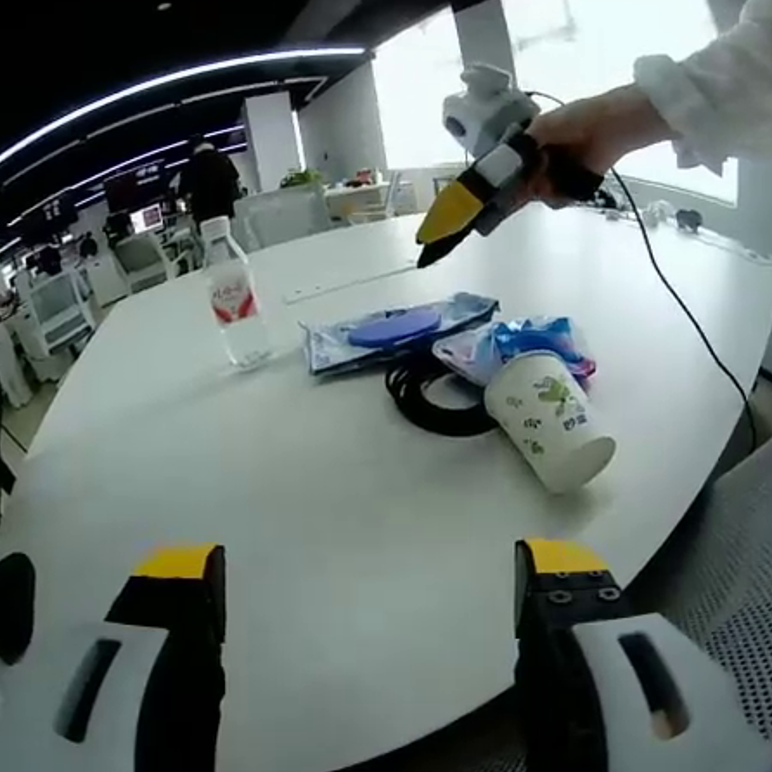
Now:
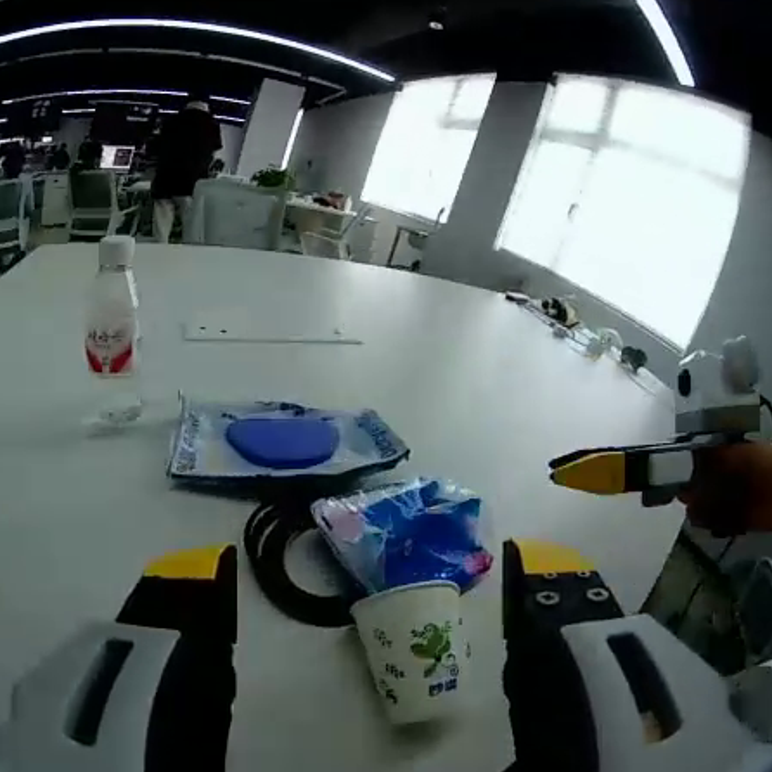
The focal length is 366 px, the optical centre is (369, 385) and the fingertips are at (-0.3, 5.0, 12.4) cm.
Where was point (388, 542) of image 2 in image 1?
[499, 345]
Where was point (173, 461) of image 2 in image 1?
[312, 363]
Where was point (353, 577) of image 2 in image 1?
[481, 384]
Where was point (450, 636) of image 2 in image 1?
[568, 385]
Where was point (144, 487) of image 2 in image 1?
[293, 391]
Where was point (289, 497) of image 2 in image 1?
[415, 361]
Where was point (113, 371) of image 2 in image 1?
[241, 316]
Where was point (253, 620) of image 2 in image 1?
[412, 445]
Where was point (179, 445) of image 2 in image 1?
[313, 353]
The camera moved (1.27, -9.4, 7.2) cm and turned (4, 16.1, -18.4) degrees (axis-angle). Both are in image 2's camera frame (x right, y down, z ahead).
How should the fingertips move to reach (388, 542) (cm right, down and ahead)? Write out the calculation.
Same point in image 1: (499, 345)
Lens distortion: too large to triangulate
Estimated depth ~ 22.4 cm
Right of the camera ~ 1.3 cm
Down from the camera ~ 10.3 cm
Offset = (right, down, depth) - fingertips = (1.3, 10.3, 22.4) - (-0.3, 5.0, 12.4) = (1.6, 5.3, 10.0) cm
Is that point where the fingertips would close? no
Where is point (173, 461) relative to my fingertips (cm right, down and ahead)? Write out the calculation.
Same point in image 1: (312, 363)
Lens distortion: too large to triangulate
Estimated depth ~ 26.6 cm
Right of the camera ~ -16.1 cm
Down from the camera ~ 6.2 cm
Offset = (right, down, depth) - fingertips = (-16.1, 6.2, 26.6) - (-0.3, 5.0, 12.4) = (-15.8, 1.2, 14.2) cm
Is that point where the fingertips would close? no
